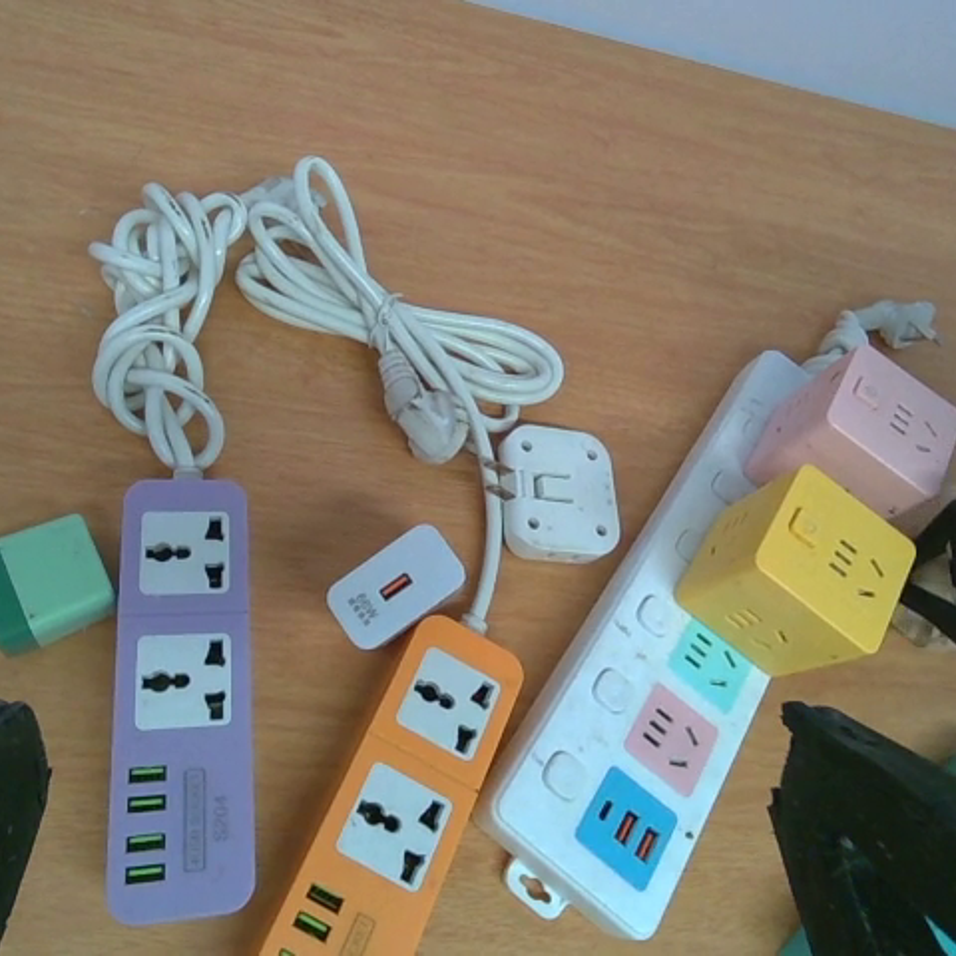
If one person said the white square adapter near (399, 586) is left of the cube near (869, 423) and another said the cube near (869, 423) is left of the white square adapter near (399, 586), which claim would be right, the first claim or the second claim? The first claim.
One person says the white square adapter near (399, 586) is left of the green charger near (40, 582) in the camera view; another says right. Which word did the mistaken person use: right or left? Left.
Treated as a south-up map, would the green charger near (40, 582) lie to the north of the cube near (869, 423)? Yes.
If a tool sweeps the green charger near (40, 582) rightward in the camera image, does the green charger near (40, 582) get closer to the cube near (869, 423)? Yes.
